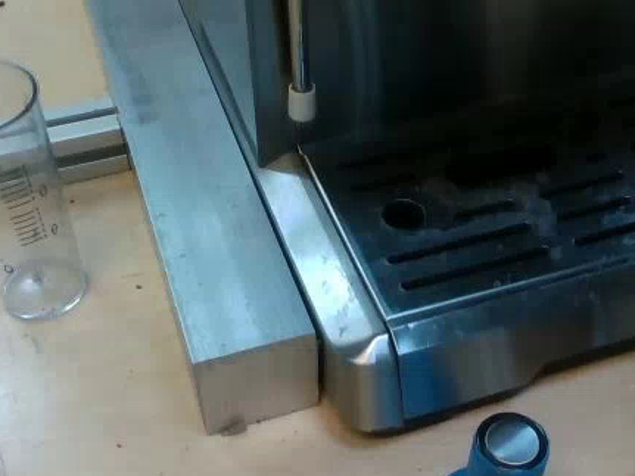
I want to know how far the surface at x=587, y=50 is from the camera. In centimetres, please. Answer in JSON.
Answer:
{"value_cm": 44.4}
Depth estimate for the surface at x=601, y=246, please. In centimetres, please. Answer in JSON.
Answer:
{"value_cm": 37.6}
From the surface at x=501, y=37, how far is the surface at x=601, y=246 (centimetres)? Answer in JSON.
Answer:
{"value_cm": 11.1}
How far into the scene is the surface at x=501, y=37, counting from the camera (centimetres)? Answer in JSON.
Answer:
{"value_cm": 42.1}
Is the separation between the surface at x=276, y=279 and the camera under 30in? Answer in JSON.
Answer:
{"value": true}
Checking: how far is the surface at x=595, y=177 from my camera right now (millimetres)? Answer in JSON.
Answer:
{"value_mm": 407}
